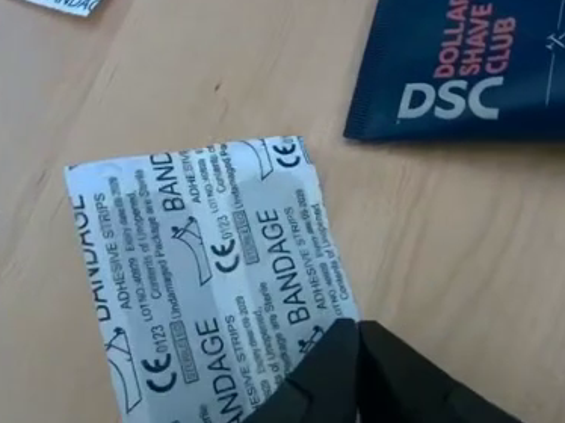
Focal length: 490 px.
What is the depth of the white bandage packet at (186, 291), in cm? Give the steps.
Real span ≈ 5.9 cm
Endpoints: (96, 312), (338, 256)
Span in the image = √((338 - 96)² + (312 - 256)²) = 248 px
Distance from the camera = focal length × real span / span in the image = 490 × 5.9 / 248 = 11.7 cm
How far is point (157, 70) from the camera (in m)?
0.138
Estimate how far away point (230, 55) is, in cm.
13.6
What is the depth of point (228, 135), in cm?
13.0
